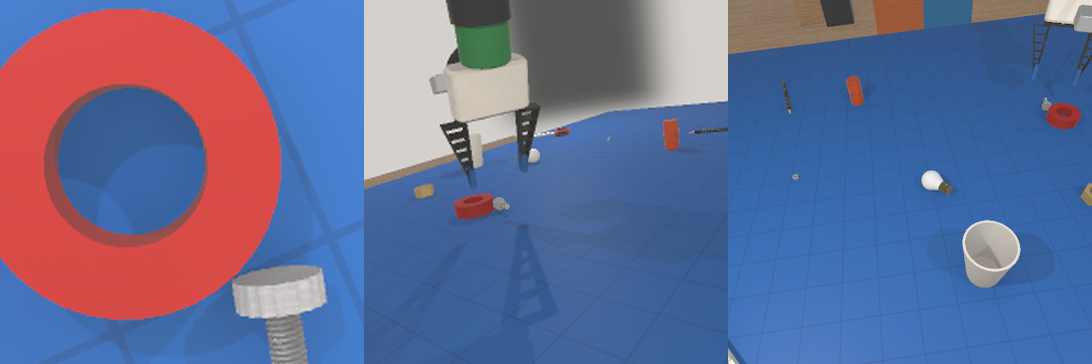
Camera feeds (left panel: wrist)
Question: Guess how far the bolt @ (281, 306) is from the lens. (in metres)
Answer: About 0.165 m.

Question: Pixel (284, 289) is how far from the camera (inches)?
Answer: About 6.5 in.

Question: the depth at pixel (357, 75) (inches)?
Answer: About 7.1 in.

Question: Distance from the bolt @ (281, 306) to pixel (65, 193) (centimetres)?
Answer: About 5.3 cm.

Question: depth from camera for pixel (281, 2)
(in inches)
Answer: About 7.1 in.

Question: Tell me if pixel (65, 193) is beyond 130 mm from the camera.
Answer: Yes.

